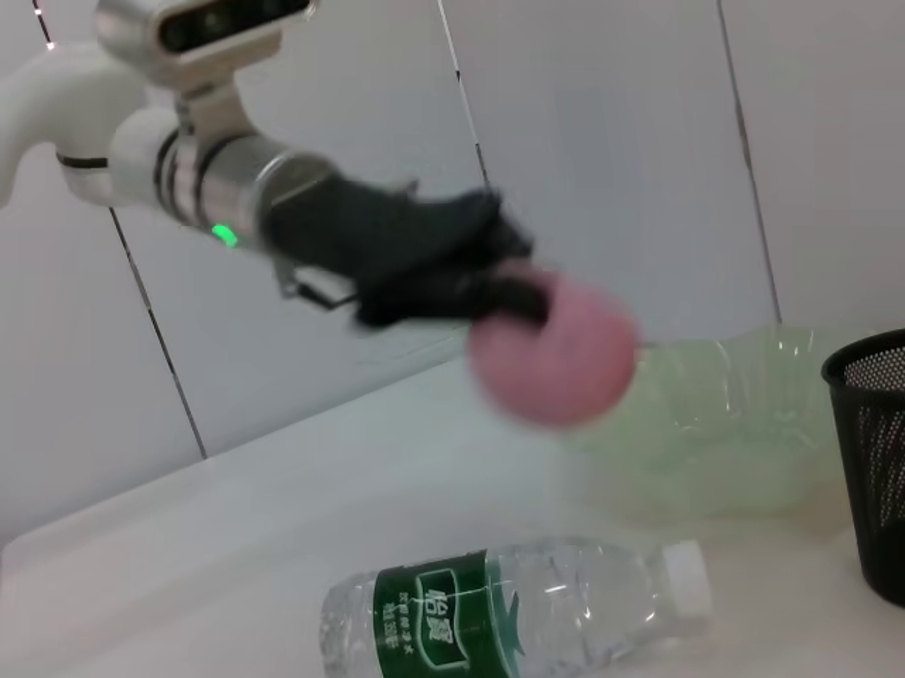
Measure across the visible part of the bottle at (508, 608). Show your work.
True span ≈ 17.8 cm
Opposite edges: (323, 608), (710, 608)
Apparent span = 710 - 323 = 387 px
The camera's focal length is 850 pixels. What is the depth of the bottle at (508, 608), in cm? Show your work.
Depth = focal length * true span / apparent span = 850 * 17.8 / 387 = 39.1 cm
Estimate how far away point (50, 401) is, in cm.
83.8
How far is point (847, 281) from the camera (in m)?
0.61
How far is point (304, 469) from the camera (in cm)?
77.5
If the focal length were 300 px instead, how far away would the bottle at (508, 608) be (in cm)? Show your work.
Depth = focal length * true span / apparent span = 300 * 17.8 / 387 = 13.8 cm
